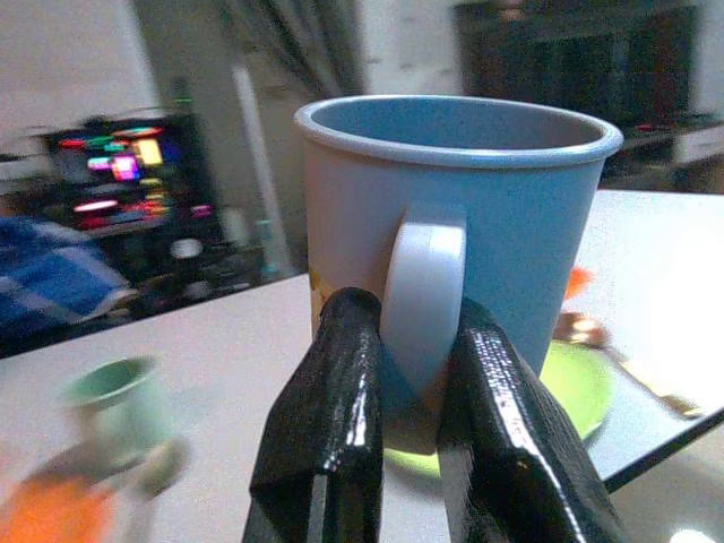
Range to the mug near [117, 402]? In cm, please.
39

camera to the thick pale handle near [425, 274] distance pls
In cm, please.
8

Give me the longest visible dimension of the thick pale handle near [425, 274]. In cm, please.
4

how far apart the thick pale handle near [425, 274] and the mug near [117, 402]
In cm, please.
40

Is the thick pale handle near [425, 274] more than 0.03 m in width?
No

